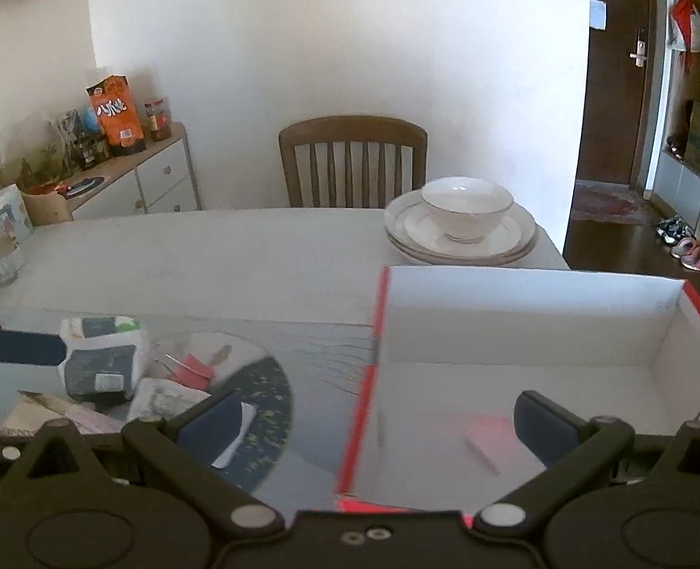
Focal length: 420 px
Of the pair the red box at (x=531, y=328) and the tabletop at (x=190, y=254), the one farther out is the tabletop.
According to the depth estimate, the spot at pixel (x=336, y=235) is 62.6 centimeters from the camera.
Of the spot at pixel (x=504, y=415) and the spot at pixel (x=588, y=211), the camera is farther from the spot at pixel (x=588, y=211).
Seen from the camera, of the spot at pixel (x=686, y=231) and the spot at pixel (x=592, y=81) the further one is the spot at pixel (x=592, y=81).
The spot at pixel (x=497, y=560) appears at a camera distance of 4.4 centimeters.
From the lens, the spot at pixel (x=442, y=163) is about 126.3 centimeters away.
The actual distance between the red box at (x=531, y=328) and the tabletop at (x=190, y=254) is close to 49.7 centimeters.
